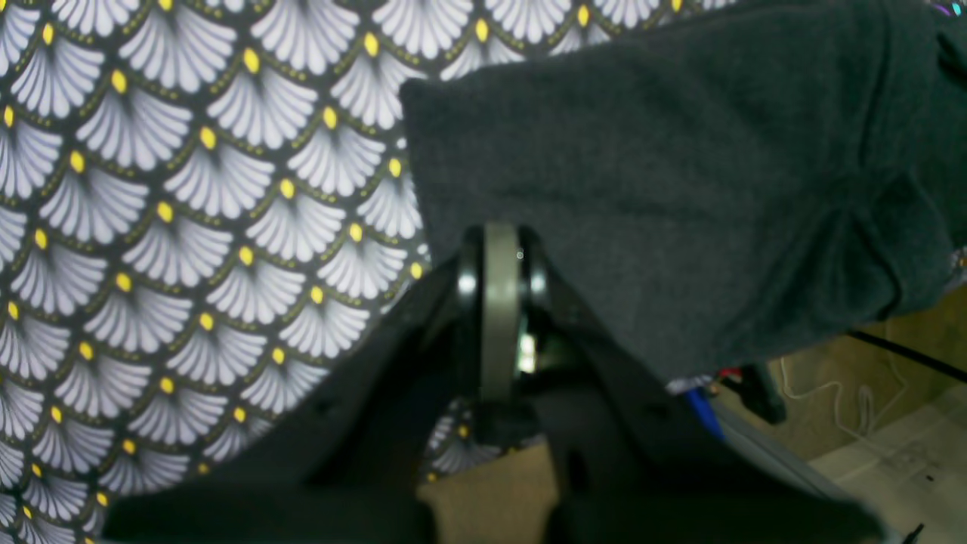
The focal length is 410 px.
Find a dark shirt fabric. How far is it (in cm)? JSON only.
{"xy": [699, 149], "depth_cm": 15.4}
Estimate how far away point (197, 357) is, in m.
0.150
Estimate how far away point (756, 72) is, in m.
0.150
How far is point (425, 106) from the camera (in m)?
0.129
